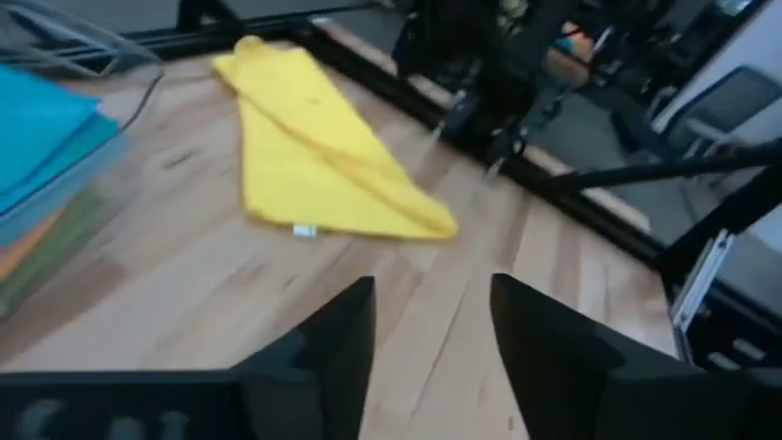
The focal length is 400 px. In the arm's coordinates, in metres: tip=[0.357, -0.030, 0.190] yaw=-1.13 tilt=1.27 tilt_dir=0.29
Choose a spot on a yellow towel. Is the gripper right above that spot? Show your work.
Yellow towel: pixel (310, 154)
Where the gripper would land: below the image
Error right in the image ~ -0.034 m
Error up in the image ~ 0.335 m
Image right, in the arm's axes = (cos(yaw), sin(yaw)) = (cos(-1.13), sin(-1.13)) = (0.427, -0.904)
Image up, in the arm's axes = (-sin(yaw), cos(yaw)) = (0.904, 0.427)
Move = error right * image right + error up * image up = -0.034 * (0.427, -0.904) + 0.335 * (0.904, 0.427) = (0.288, 0.174) m
Goal = tip + move = (0.357, -0.030) + (0.288, 0.174) = (0.645, 0.144) m
Distance to move = sqrt(0.288**2 + 0.174**2) = 0.336 m
Lined up (within 0.02 m)? 0.336 >= 0.02, so no
